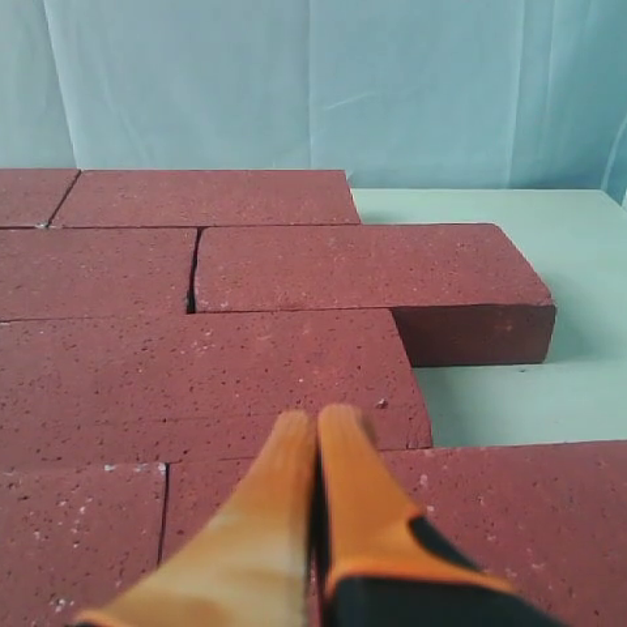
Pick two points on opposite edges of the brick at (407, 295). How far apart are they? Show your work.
Real size ≈ 23.2 cm
Edges: (196, 295), (549, 295)
Apparent size = 549 - 196 = 353 px
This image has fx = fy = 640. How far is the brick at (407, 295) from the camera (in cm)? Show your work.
Depth = focal length × real size / apparent size = 640 × 23.2 / 353 = 42.1 cm
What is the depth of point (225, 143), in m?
0.69
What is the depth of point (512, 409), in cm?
40.7
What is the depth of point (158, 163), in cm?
70.0
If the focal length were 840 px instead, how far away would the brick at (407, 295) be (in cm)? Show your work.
Depth = focal length × real size / apparent size = 840 × 23.2 / 353 = 55.2 cm
